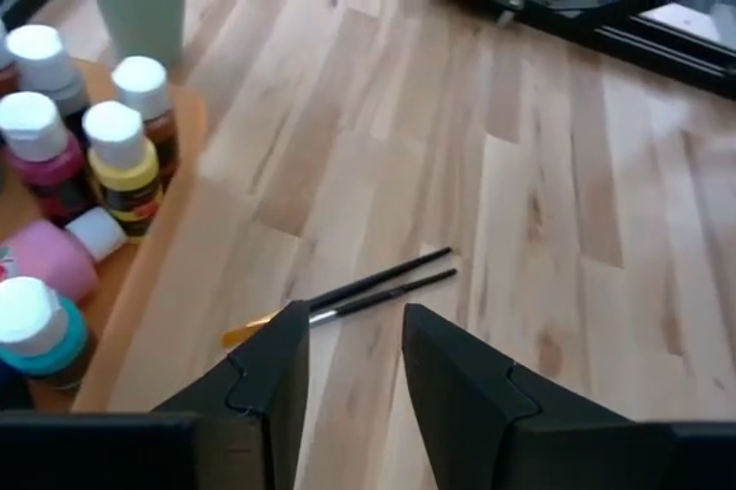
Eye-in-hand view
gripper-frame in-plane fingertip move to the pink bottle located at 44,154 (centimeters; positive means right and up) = [-14.5, 2.6]
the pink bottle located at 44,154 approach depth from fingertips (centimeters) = 12.6
